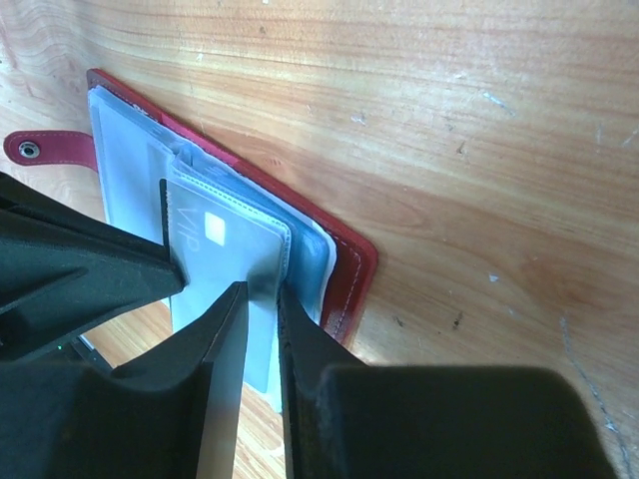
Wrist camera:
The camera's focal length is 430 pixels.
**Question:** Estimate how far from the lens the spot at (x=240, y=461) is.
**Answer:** Somewhere near 25.9 centimetres.

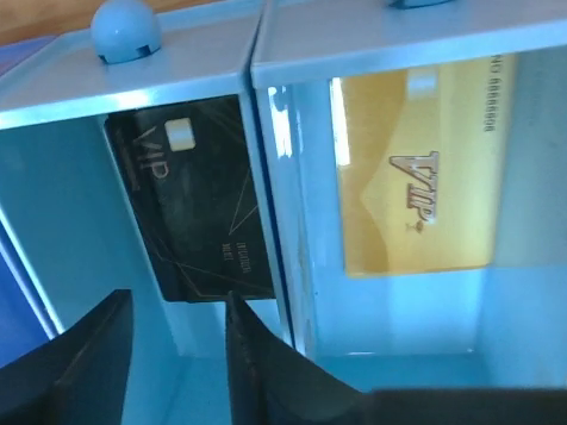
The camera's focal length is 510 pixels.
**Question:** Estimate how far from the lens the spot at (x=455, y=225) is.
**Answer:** Somewhere near 20.0 centimetres.

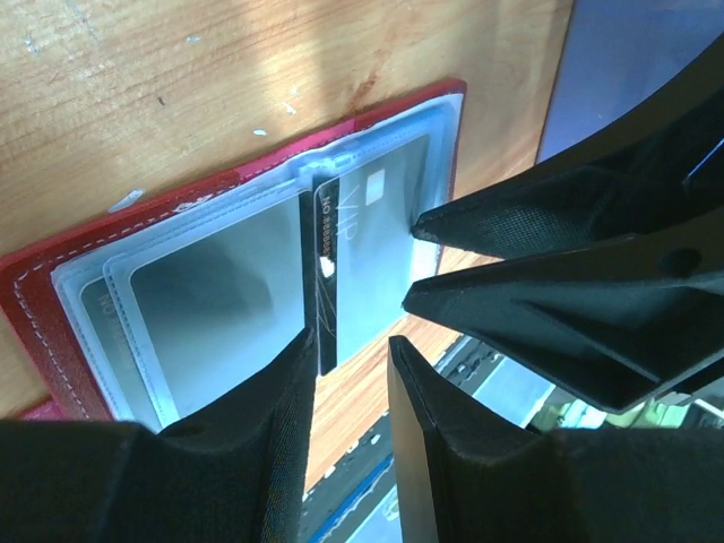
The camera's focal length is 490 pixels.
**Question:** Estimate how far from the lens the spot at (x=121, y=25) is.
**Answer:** Somewhere near 9.0 centimetres.

